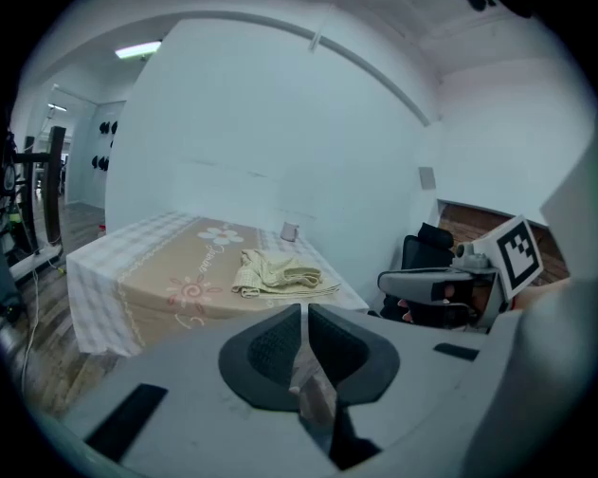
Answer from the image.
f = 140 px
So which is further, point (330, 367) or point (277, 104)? point (277, 104)
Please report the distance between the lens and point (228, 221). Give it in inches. around 29.1 in
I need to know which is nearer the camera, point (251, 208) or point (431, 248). point (251, 208)
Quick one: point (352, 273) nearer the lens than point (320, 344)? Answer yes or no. no
